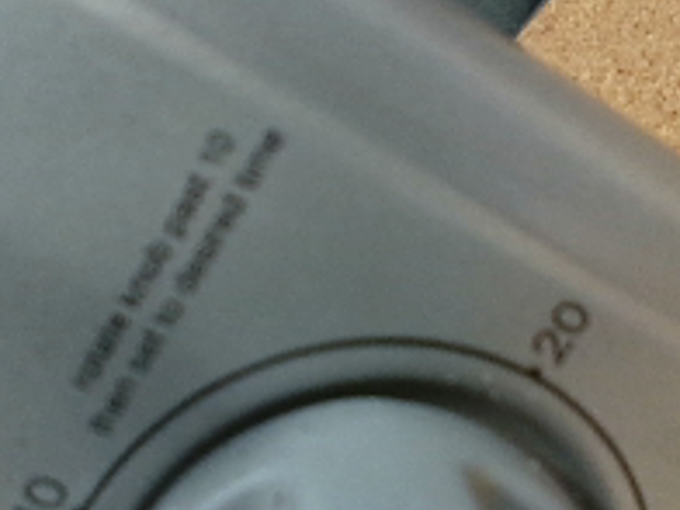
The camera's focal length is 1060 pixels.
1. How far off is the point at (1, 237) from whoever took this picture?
Close to 0.06 meters.
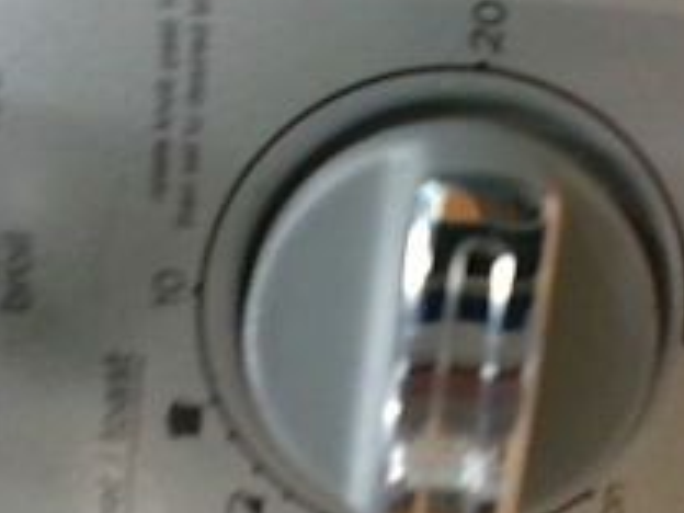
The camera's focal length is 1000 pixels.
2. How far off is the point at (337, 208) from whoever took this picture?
Close to 0.08 meters.
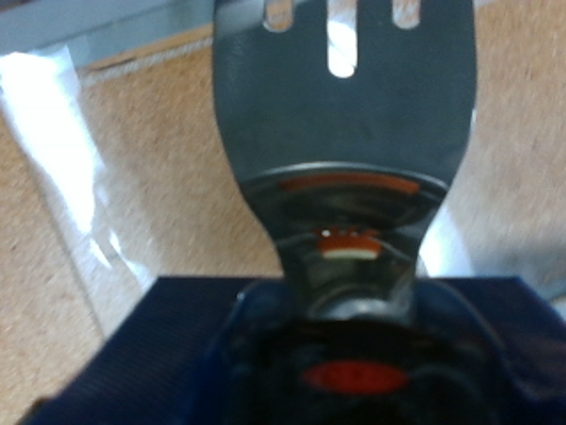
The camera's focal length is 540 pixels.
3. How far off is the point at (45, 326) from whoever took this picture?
Close to 0.24 meters.
